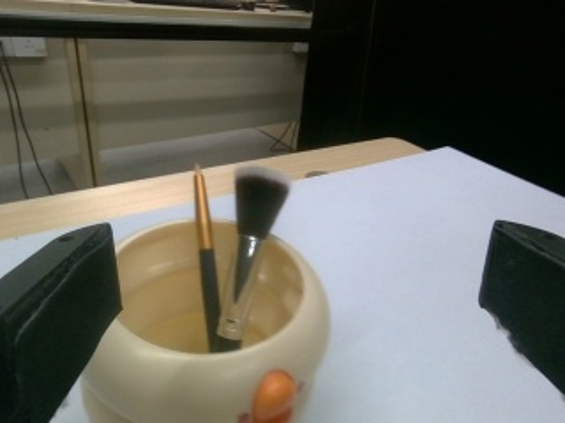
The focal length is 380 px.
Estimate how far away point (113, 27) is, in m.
0.90
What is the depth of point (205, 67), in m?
1.53
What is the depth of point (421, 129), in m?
1.29
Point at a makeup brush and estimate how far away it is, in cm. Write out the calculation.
Position in the image: (262, 184)
Edge pixels: (246, 321), (264, 168)
Size in the image = √((264 − 246)² + (321 − 168)²) = 154 px
Real size ≈ 6.8 cm
Distance from the camera = focal length × real size ÷ size in the image = 380 × 6.8 ÷ 154 = 16.8 cm
